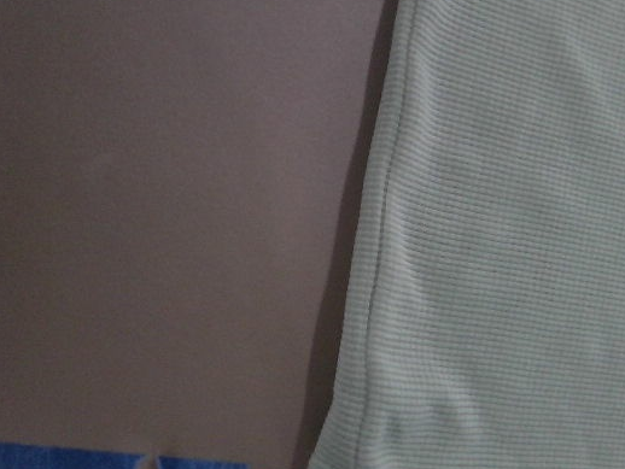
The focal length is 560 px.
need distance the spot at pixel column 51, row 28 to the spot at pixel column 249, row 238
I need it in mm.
72 mm
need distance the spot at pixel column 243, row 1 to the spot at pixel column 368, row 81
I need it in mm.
41 mm
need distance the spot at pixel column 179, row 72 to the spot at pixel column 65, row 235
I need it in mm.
51 mm
